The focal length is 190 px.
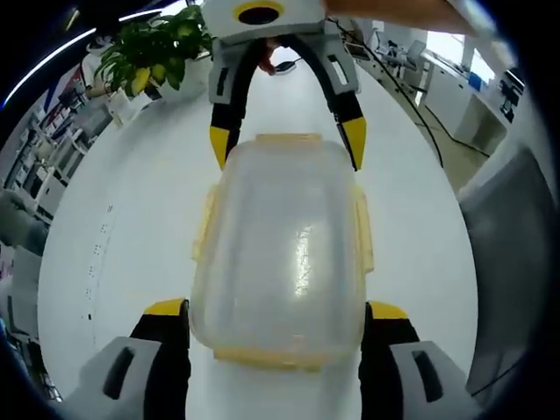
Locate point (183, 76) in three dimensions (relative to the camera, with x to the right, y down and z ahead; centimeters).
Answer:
(-23.1, -32.6, 31.9)

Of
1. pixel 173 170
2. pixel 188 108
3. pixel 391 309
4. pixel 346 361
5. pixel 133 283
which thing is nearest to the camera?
pixel 391 309

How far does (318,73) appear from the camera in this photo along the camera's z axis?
11.2 cm

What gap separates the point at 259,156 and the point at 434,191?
241mm

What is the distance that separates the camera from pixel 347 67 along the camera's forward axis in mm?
100

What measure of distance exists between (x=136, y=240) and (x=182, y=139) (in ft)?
0.686

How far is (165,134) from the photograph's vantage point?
335 millimetres

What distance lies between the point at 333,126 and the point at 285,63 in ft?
1.241

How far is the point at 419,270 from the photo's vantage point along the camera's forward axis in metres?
0.150

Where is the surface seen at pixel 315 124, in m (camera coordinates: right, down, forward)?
(0.058, -0.141, 0.278)

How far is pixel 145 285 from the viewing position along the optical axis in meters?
0.172

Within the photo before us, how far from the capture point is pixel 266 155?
0.163 meters

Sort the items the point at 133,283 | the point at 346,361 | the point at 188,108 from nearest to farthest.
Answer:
the point at 346,361, the point at 133,283, the point at 188,108

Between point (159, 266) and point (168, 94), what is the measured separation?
0.481m

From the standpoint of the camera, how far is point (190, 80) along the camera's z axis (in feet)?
1.197

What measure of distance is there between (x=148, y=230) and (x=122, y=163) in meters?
0.265

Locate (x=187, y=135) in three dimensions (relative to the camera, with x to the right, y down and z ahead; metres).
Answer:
(-0.180, -0.147, 0.311)

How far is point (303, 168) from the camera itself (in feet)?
0.533

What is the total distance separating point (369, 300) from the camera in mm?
146

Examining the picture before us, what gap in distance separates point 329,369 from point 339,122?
214mm

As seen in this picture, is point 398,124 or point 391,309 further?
point 398,124

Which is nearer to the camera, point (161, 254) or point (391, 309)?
point (391, 309)

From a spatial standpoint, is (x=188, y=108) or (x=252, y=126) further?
(x=188, y=108)
